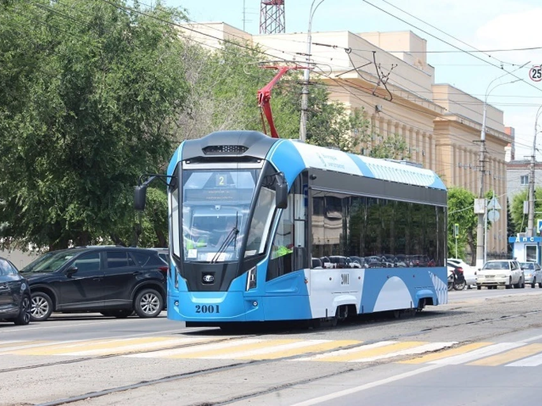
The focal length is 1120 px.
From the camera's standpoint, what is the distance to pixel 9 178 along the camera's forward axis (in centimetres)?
3544

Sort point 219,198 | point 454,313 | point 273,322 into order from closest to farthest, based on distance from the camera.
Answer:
point 219,198 → point 273,322 → point 454,313

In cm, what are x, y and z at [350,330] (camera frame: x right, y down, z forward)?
(144, 232, 2034)

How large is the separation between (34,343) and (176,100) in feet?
63.2

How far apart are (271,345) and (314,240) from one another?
132 inches

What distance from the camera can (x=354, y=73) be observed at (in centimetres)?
7448

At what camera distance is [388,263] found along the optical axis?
75.3 ft

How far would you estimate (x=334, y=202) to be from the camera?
20.7m

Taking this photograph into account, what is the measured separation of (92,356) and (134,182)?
20.2 metres

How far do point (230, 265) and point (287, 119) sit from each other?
37.5 m

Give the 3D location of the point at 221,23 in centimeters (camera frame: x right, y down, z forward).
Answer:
(-338, -1224, 7617)

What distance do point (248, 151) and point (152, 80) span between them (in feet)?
52.7

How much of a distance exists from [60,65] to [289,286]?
52.3 feet

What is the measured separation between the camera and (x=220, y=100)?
49.5m

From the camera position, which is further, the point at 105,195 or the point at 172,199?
the point at 105,195

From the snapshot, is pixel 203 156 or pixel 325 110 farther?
pixel 325 110

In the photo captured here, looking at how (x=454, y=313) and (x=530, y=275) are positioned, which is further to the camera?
(x=530, y=275)

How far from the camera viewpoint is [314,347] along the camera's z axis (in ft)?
54.0

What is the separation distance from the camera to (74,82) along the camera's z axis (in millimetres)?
33022

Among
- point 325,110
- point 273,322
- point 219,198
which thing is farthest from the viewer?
point 325,110

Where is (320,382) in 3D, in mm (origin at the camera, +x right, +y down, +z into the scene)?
(538, 1942, 12137)

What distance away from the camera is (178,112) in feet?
123

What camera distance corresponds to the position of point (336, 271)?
20.6 m
